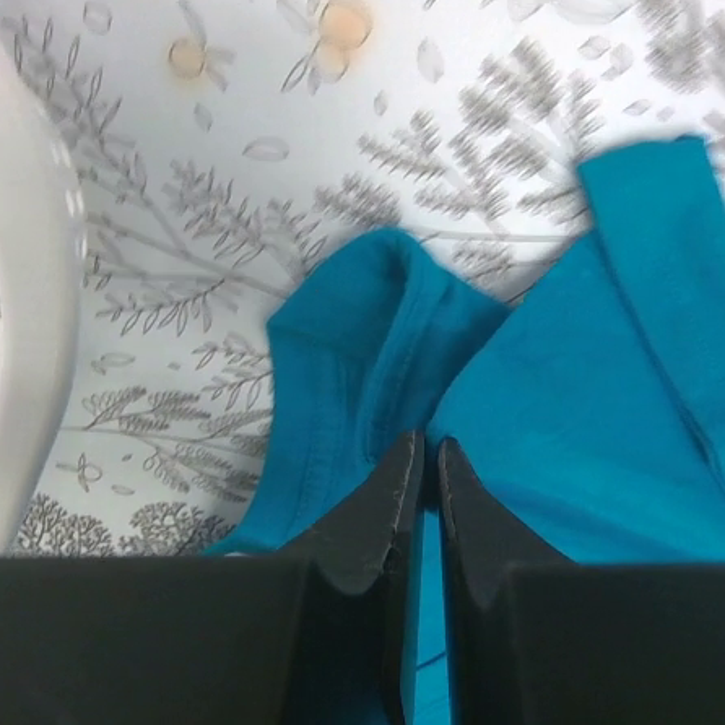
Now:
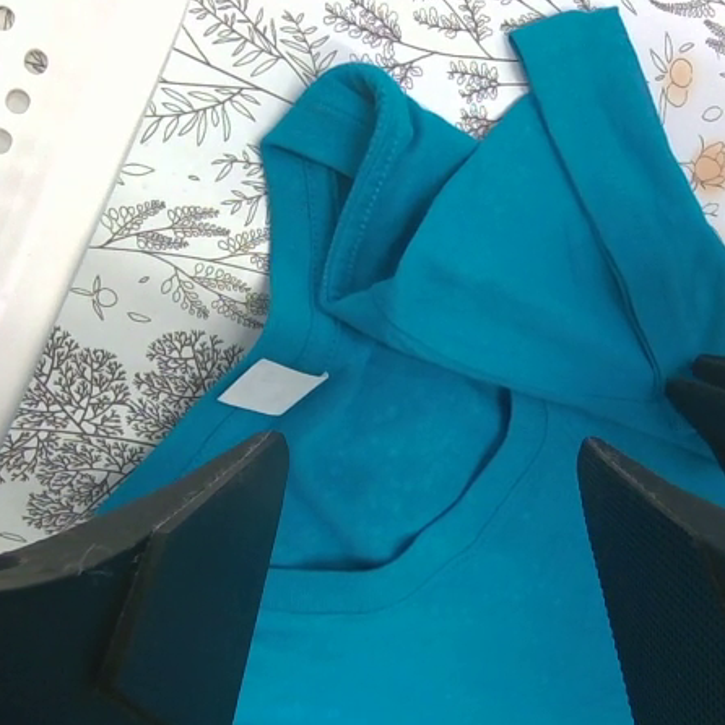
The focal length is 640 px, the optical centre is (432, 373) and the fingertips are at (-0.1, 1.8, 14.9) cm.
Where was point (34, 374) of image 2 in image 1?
[26, 535]
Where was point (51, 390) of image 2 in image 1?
[42, 549]
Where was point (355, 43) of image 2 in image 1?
[347, 229]
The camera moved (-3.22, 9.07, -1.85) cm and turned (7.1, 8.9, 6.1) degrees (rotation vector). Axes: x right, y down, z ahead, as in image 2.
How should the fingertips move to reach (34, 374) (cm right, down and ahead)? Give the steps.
Same point in image 1: (26, 535)
Lens distortion: small
Corrected for the turn = (26, 535) rotated by (-7.1, -8.9, -6.1) degrees = (-127, 706)
Shift in y = 706 - 374 = 332 px
Pixels from centre = 706 - 373 = 333 px
Depth = (focal length * move down - pixels from centre * move ahead) / shift = (640 * 9.07 - 333 * (-1.85)) / 332 = (5804.8 - (-616.05)) / 332 = 6420.85 / 332 = 19.3 cm
Right of the camera ~ -12.2 cm
Down from the camera ~ 0.0 cm
From the fingertips = (right, down, depth) - fingertips = (-12.2, 0.0, 19.3) - (-0.1, 1.8, 14.9) = (-12.1, -1.8, 4.4) cm
Is that point where the fingertips would close? no
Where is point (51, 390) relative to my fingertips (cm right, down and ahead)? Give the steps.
Same point in image 1: (42, 549)
Lens distortion: small
Corrected for the turn = (42, 549) rotated by (-7.1, -8.9, -6.1) degrees = (-105, 720)
Shift in y = 720 - 390 = 330 px
Pixels from centre = 720 - 373 = 347 px
Depth = (focal length * move down - pixels from centre * move ahead) / shift = (640 * 9.07 - 347 * (-1.85)) / 330 = (5804.8 - (-641.95)) / 330 = 6446.75 / 330 = 19.5 cm
Right of the camera ~ -11.8 cm
Down from the camera ~ 0.5 cm
From the fingertips = (right, down, depth) - fingertips = (-11.8, 0.5, 19.5) - (-0.1, 1.8, 14.9) = (-11.7, -1.3, 4.6) cm
Is that point where the fingertips would close? no
